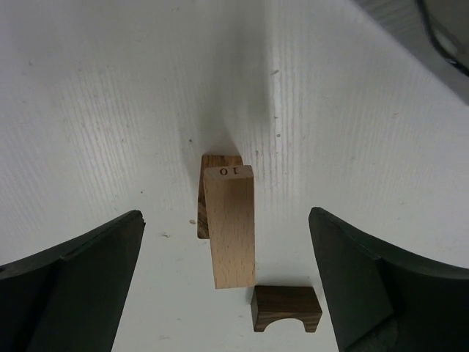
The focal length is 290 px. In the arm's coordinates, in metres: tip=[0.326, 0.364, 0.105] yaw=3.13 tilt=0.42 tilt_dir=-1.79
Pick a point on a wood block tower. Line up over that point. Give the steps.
Wood block tower: at (229, 221)
Where the gripper would land: (225, 215)
Gap right in the picture ~ 0.001 m
Gap up in the picture ~ -0.004 m
Picture right, in the arm's axes = (cos(yaw), sin(yaw)) = (cos(3.13), sin(3.13)) = (-1.000, 0.012)
Picture up, in the arm's axes = (-sin(yaw), cos(yaw)) = (-0.012, -1.000)
Move = gap right * picture right + gap up * picture up = 0.001 * (-1.000, 0.012) + (-0.004) * (-0.012, -1.000) = (-0.001, 0.004) m
Goal = tip + move = (0.326, 0.364) + (-0.001, 0.004) = (0.325, 0.368) m
Length of the move = sqrt((-0.001)**2 + 0.004**2) = 0.004 m
Lined up to begin with (within 0.02 m)? 0.004 < 0.02, so yes
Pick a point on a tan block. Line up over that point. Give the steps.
Tan block: at (233, 250)
Where the gripper would land: (225, 215)
Gap right in the picture ~ 0.003 m
Gap up in the picture ~ -0.024 m
Picture right, in the arm's axes = (cos(yaw), sin(yaw)) = (cos(3.13), sin(3.13)) = (-1.000, 0.012)
Picture up, in the arm's axes = (-sin(yaw), cos(yaw)) = (-0.012, -1.000)
Move = gap right * picture right + gap up * picture up = 0.003 * (-1.000, 0.012) + (-0.024) * (-0.012, -1.000) = (-0.003, 0.024) m
Goal = tip + move = (0.326, 0.364) + (-0.003, 0.024) = (0.323, 0.388) m
Length of the move = sqrt((-0.003)**2 + 0.024**2) = 0.024 m
Lined up to begin with (within 0.02 m)? 0.024 >= 0.02, so no
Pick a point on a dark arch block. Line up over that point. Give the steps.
Dark arch block: at (286, 309)
Where the gripper would land: (225, 215)
Gap right in the picture ~ 0.055 m
Gap up in the picture ~ -0.139 m
Picture right, in the arm's axes = (cos(yaw), sin(yaw)) = (cos(3.13), sin(3.13)) = (-1.000, 0.012)
Picture up, in the arm's axes = (-sin(yaw), cos(yaw)) = (-0.012, -1.000)
Move = gap right * picture right + gap up * picture up = 0.055 * (-1.000, 0.012) + (-0.139) * (-0.012, -1.000) = (-0.053, 0.140) m
Goal = tip + move = (0.326, 0.364) + (-0.053, 0.140) = (0.273, 0.504) m
Length of the move = sqrt((-0.053)**2 + 0.140**2) = 0.150 m
Lined up to begin with (within 0.02 m)? 0.150 >= 0.02, so no
